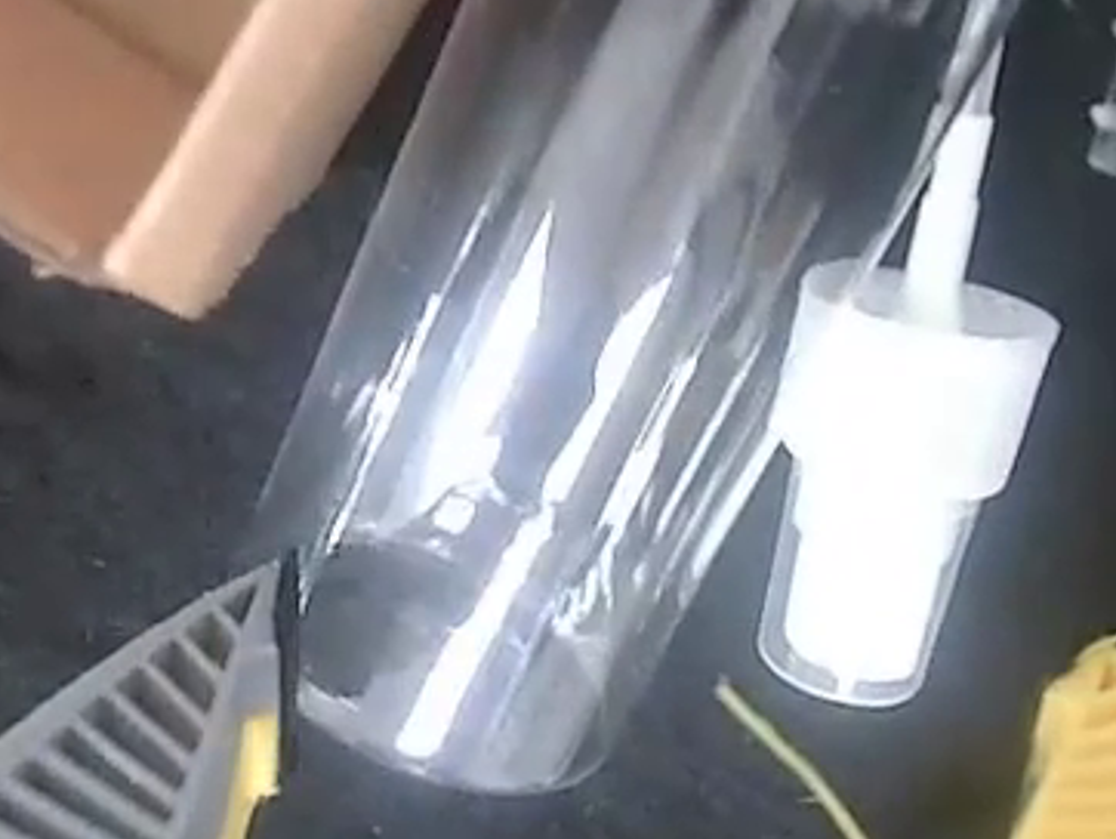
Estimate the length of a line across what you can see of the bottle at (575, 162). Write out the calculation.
Actual span: about 4.1 cm
Edge pixels: (430, 88), (800, 279)
Span in pixels = sqrt((800 - 430)^2 + (279 - 88)^2) = 416 px
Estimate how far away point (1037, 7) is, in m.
0.139
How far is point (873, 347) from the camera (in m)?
0.132
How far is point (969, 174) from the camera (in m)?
0.132
